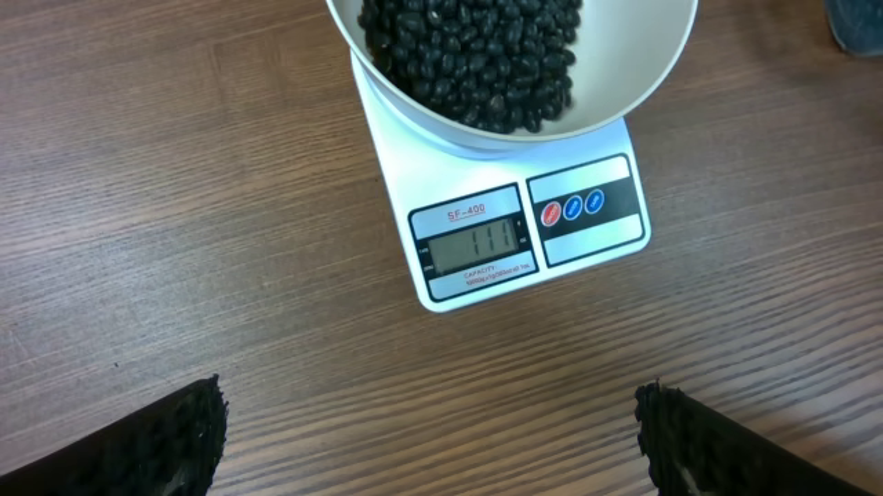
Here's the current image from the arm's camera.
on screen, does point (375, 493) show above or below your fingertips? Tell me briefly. In the camera image, point (375, 493) is below the fingertips.
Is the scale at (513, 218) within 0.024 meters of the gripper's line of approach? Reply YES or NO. NO.
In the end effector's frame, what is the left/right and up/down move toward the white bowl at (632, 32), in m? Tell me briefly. It's 0.097 meters to the right and 0.072 meters up.
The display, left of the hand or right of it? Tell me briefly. Right, judging by the image.
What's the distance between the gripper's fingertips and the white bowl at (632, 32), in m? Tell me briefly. The gap is 0.219 meters.
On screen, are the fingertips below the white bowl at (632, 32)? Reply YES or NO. YES.
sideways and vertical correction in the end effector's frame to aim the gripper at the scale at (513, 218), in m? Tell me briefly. Move 0.042 meters to the right and 0.028 meters down.
